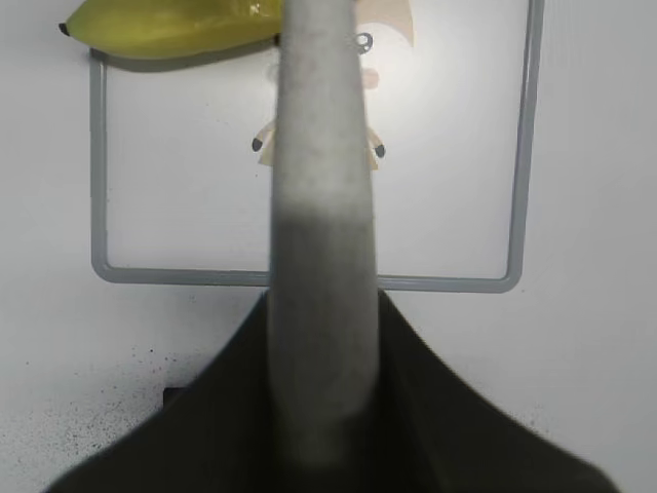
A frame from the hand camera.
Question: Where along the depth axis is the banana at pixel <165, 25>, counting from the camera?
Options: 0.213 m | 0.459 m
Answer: 0.213 m

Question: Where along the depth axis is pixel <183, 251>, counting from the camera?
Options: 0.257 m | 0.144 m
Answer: 0.257 m

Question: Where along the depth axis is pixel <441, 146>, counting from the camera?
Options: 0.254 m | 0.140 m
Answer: 0.254 m

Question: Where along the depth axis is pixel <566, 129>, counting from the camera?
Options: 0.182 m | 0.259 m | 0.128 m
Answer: 0.259 m

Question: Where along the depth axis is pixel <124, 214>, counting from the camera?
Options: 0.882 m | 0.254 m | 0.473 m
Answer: 0.254 m

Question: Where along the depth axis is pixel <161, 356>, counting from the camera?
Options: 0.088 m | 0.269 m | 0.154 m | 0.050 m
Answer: 0.269 m

